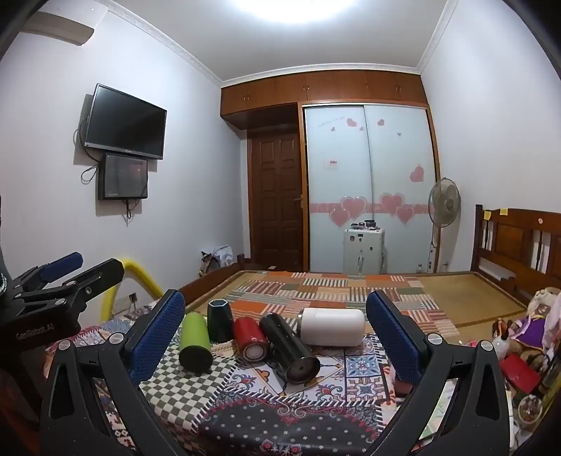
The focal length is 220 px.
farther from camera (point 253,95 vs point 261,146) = point 261,146
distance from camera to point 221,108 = 2.40m
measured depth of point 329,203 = 2.24m
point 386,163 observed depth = 1.98m
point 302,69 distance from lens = 2.01m
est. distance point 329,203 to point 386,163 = 0.77m
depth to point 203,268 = 2.12m
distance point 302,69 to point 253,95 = 0.68m
